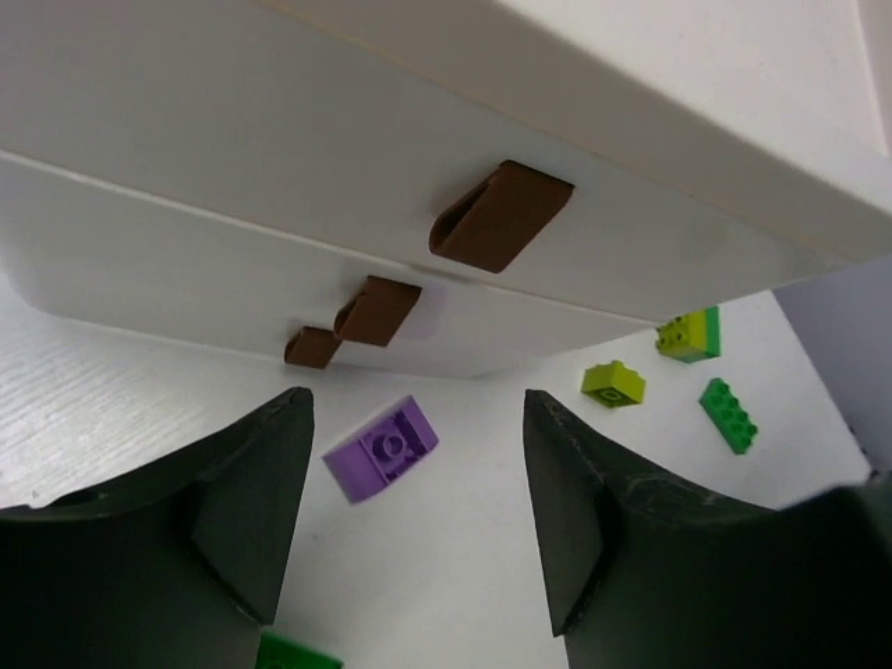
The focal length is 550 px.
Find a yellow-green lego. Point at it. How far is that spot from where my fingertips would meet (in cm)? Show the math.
Where the fingertips would meet: at (415, 401), depth ≈ 14.9 cm
Yellow-green lego: at (611, 383), depth ≈ 38.5 cm
Forward = object depth − fingertip depth = 38.5 − 14.9 = 23.6 cm
Right of the fingertips ≈ 12.9 cm
Down from the fingertips ≈ 1.4 cm
Total distance = √(forward² + right² + down²) = √(23.6² + 12.9² + 1.4²) = 26.9 cm
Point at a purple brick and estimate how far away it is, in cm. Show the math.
Pixel: (385, 449)
Opposite edges: (339, 482), (426, 419)
Size in the image = √((426 − 339)² + (482 − 419)²) = 107 px
True size ≈ 5.9 cm
Distance = focal length × true size ÷ size in the image = 550 × 5.9 ÷ 107 = 30.3 cm
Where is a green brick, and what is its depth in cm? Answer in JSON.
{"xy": [722, 407], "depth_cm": 47.4}
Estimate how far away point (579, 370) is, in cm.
41.2
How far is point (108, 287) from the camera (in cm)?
21.1
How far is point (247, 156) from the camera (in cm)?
12.5
